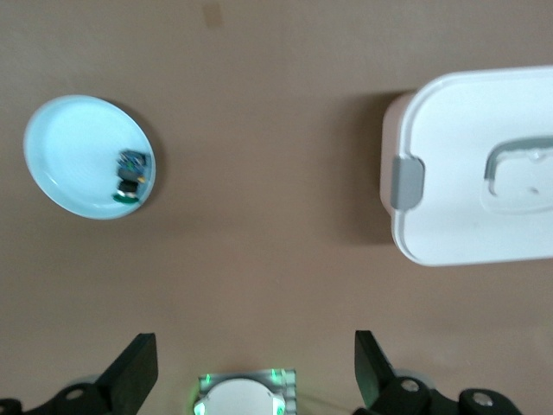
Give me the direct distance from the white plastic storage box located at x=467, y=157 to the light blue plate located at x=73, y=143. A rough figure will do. About 0.55 metres.
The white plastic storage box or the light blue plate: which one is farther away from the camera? The light blue plate.
